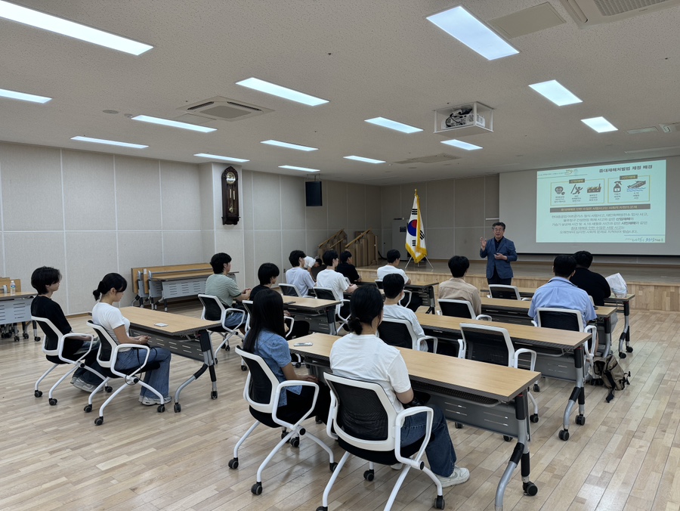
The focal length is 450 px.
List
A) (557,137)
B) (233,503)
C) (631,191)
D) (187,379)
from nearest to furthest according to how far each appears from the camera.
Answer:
(233,503), (187,379), (557,137), (631,191)

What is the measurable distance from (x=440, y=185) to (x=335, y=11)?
11.6m

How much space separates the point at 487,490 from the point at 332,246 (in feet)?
36.0

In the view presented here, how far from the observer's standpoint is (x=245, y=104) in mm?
5301

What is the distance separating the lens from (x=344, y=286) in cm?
589

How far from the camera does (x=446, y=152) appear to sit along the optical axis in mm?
9008

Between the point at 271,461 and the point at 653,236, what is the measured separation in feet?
34.6

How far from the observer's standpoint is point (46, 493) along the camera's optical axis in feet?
8.54

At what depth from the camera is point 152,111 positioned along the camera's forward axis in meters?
5.59

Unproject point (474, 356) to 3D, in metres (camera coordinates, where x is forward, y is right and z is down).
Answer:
(3.38, 1.01, 0.76)

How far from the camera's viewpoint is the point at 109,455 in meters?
3.06

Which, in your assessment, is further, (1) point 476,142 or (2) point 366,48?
(1) point 476,142

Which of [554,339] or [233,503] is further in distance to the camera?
[554,339]

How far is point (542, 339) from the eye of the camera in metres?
3.13

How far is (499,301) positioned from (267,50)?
3.43m

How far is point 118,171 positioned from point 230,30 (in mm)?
6479

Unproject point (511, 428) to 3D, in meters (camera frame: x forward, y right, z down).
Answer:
(2.41, 0.92, 0.93)

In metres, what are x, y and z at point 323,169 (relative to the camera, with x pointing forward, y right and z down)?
(11.24, -0.42, -2.14)

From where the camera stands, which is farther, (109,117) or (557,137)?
(557,137)

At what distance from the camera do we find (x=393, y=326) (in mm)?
3436

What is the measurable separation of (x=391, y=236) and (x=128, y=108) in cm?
1086

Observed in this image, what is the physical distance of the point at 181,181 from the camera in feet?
32.6

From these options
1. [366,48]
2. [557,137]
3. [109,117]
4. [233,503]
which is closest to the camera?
[233,503]
